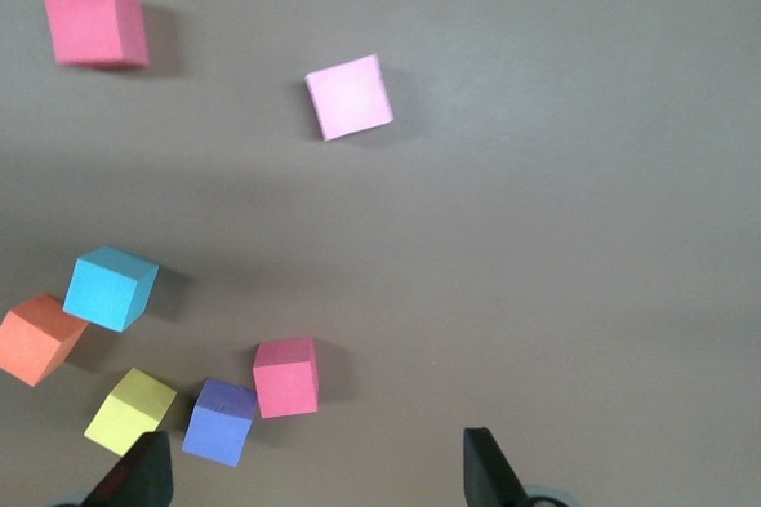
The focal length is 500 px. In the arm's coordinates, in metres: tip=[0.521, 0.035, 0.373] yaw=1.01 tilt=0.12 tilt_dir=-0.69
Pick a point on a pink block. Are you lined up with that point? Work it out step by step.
Pink block: at (350, 97)
Spot straight below the gripper: (342, 225)
Gap right in the picture ≈ 0.010 m
Gap up in the picture ≈ 0.127 m
Picture right, in the arm's axes = (cos(yaw), sin(yaw)) = (cos(1.01), sin(1.01)) = (0.532, 0.847)
Picture up, in the arm's axes = (-sin(yaw), cos(yaw)) = (-0.847, 0.532)
Move = gap right × picture right + gap up × picture up = 0.010 × (0.532, 0.847) + 0.127 × (-0.847, 0.532) = (-0.102, 0.076) m
Target = tip + move = (0.521, 0.035) + (-0.102, 0.076) = (0.419, 0.111) m
Distance to move = √((-0.102)² + 0.076²) = 0.127 m
Lined up (within 0.02 m)? 0.127 ≥ 0.02, so no
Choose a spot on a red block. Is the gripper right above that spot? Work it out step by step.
Red block: at (286, 379)
Spot straight below the gripper: (342, 225)
Gap right in the picture ≈ -0.058 m
Gap up in the picture ≈ -0.148 m
Picture right, in the arm's axes = (cos(yaw), sin(yaw)) = (cos(1.01), sin(1.01)) = (0.532, 0.847)
Picture up, in the arm's axes = (-sin(yaw), cos(yaw)) = (-0.847, 0.532)
Move = gap right × picture right + gap up × picture up = -0.058 × (0.532, 0.847) + (-0.148) × (-0.847, 0.532) = (0.095, -0.128) m
Target = tip + move = (0.521, 0.035) + (0.095, -0.128) = (0.616, -0.093) m
Distance to move = √(0.095² + (-0.128)²) = 0.159 m
Lined up (within 0.02 m)? 0.159 ≥ 0.02, so no
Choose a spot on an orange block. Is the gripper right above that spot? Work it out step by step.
Orange block: at (36, 336)
Spot straight below the gripper: (342, 225)
Gap right in the picture ≈ -0.306 m
Gap up in the picture ≈ -0.095 m
Picture right, in the arm's axes = (cos(yaw), sin(yaw)) = (cos(1.01), sin(1.01)) = (0.532, 0.847)
Picture up, in the arm's axes = (-sin(yaw), cos(yaw)) = (-0.847, 0.532)
Move = gap right × picture right + gap up × picture up = -0.306 × (0.532, 0.847) + (-0.095) × (-0.847, 0.532) = (-0.082, -0.310) m
Target = tip + move = (0.521, 0.035) + (-0.082, -0.310) = (0.439, -0.275) m
Distance to move = √((-0.082)² + (-0.310)²) = 0.321 m
Lined up (within 0.02 m)? 0.321 ≥ 0.02, so no
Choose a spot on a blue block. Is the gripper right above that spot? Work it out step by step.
Blue block: at (111, 283)
Spot straight below the gripper: (342, 225)
Gap right in the picture ≈ -0.223 m
Gap up in the picture ≈ -0.042 m
Picture right, in the arm's axes = (cos(yaw), sin(yaw)) = (cos(1.01), sin(1.01)) = (0.532, 0.847)
Picture up, in the arm's axes = (-sin(yaw), cos(yaw)) = (-0.847, 0.532)
Move = gap right × picture right + gap up × picture up = -0.223 × (0.532, 0.847) + (-0.042) × (-0.847, 0.532) = (-0.083, -0.211) m
Target = tip + move = (0.521, 0.035) + (-0.083, -0.211) = (0.438, -0.176) m
Distance to move = √((-0.083)² + (-0.211)²) = 0.227 m
Lined up (within 0.02 m)? 0.227 ≥ 0.02, so no
